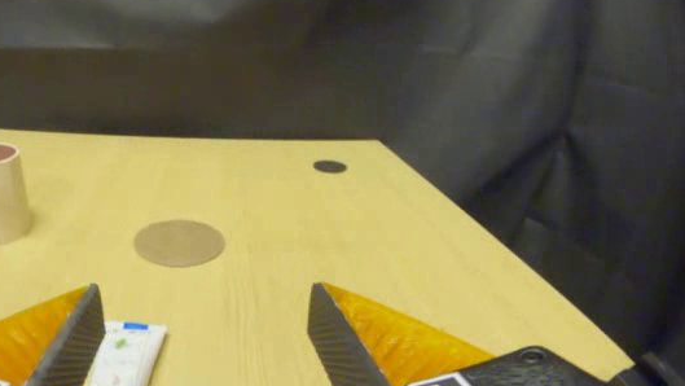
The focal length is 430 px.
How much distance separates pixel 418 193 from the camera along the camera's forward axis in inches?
22.77

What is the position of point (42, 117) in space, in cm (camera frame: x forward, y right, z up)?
(65.9, -59.4, 15.2)

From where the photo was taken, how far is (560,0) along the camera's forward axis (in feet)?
2.217

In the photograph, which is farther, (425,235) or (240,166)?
(240,166)

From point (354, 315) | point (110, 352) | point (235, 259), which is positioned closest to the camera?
point (354, 315)

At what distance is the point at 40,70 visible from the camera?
61.7 centimetres

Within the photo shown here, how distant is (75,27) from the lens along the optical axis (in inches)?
23.66

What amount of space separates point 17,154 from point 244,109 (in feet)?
1.563

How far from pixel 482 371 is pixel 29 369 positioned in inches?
4.53

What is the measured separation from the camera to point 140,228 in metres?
0.399

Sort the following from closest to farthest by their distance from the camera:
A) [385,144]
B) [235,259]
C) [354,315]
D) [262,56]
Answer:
[354,315] < [235,259] < [262,56] < [385,144]

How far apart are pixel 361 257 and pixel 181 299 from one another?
18.0 cm

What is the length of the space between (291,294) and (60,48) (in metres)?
0.684

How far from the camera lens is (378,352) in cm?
11.7

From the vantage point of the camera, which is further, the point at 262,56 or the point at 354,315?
the point at 262,56

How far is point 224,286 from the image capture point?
34.4 cm

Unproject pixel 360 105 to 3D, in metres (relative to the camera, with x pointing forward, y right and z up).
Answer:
(0.773, 0.038, 0.183)

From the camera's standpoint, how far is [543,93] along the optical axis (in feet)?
2.476

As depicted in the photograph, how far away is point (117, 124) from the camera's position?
0.708 metres

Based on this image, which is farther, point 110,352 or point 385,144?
point 385,144

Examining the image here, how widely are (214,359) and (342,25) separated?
644 millimetres

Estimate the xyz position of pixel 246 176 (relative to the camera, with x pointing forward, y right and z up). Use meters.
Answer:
(0.570, -0.133, 0.025)

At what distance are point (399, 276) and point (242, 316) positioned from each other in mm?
154
